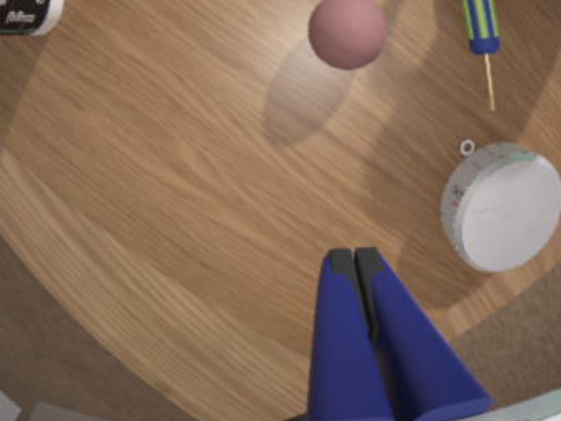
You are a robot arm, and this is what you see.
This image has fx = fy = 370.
> So how far away from us is the ball at pixel (x=346, y=30) in this picture?
[A] 6.2 in
[B] 3.7 in
[A] 6.2 in
> For this image, determine the depth of the screwdriver at pixel (x=478, y=12).
[A] 6.5 in
[B] 3.9 in
[C] 11.0 in
[A] 6.5 in
> Work out whether point (x=60, y=209) or the can at pixel (x=501, y=206) is the more distant one.
[A] point (x=60, y=209)
[B] the can at pixel (x=501, y=206)
[A] point (x=60, y=209)
> Find the distance between the can at pixel (x=501, y=206) and point (x=516, y=224).
0.8 in
> Compared with the nut at pixel (x=470, y=149), is point (x=30, y=365) closer to the camera?
[A] No
[B] Yes
[A] No
> how far is the nut at pixel (x=470, y=149) from the screwdriver at pixel (x=478, y=12) in real life
[A] 6.3 in
[B] 11.3 in
[C] 3.5 in
[C] 3.5 in
> what is distance of point (x=9, y=42) to the camera
[A] 8.2 in
[B] 3.8 in
[A] 8.2 in
> Say whether point (x=516, y=224) is located less than 5 in from the camera that shot this.
[A] Yes
[B] No
[B] No
